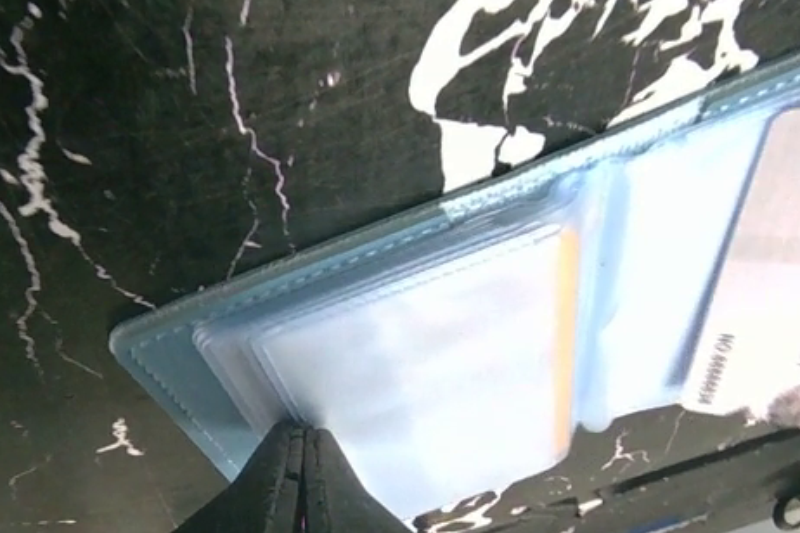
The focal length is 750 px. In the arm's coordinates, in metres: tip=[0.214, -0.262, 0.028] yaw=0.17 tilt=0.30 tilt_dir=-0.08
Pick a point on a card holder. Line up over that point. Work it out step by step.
Card holder: pixel (658, 165)
Spot straight below the gripper: (286, 396)
Error right in the image ≈ 0.064 m
Error up in the image ≈ 0.051 m
Image right, in the arm's axes = (cos(yaw), sin(yaw)) = (cos(0.17), sin(0.17)) = (0.986, 0.169)
Image up, in the arm's axes = (-sin(yaw), cos(yaw)) = (-0.169, 0.986)
Move = error right · image right + error up · image up = 0.064 · (0.986, 0.169) + 0.051 · (-0.169, 0.986) = (0.054, 0.061) m
Target = tip + move = (0.214, -0.262) + (0.054, 0.061) = (0.268, -0.201) m
Distance to move = √(0.054² + 0.061²) = 0.081 m
Lined up before the move (within 0.02 m)? 0.081 ≥ 0.02, so no
